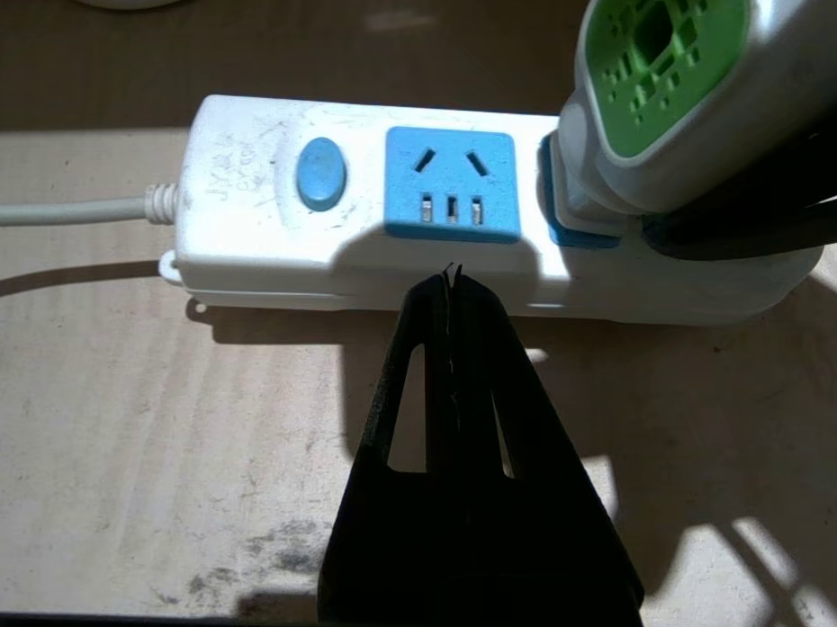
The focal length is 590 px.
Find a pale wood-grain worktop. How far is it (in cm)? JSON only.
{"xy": [90, 436], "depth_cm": 16.7}
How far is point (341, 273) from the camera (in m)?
0.137
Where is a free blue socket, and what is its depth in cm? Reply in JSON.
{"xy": [451, 183], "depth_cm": 13.3}
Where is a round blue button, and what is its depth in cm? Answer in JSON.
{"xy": [321, 173], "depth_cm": 13.4}
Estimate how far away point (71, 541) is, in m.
0.155
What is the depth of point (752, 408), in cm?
17.3
